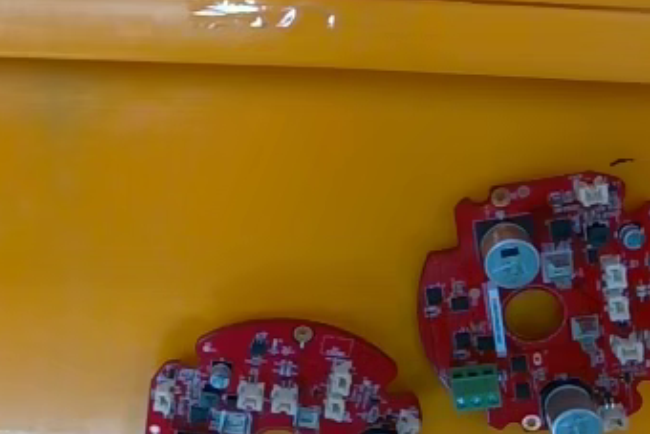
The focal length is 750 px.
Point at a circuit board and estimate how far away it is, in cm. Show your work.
Position in the image: (620, 301)
Edges: (496, 427), (624, 188)
Size in pixels = √((624 - 496)² + (427 - 188)²) = 271 px
Physical size ≈ 9.3 cm
Depth = focal length · physical size / size in pixels = 750 · 9.3 / 271 = 25.7 cm
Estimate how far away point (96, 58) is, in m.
0.16
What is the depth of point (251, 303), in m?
0.25
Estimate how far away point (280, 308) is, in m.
0.25
